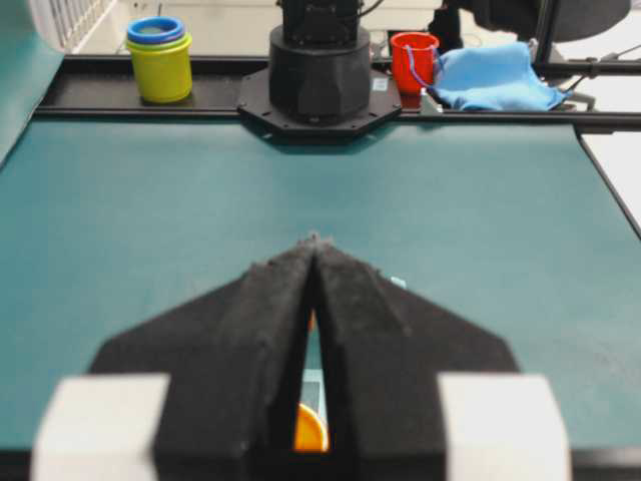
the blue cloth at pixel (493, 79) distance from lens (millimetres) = 720
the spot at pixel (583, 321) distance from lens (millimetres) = 424
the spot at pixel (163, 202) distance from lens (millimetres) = 555
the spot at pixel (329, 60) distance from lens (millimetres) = 588
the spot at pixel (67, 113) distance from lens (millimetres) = 697
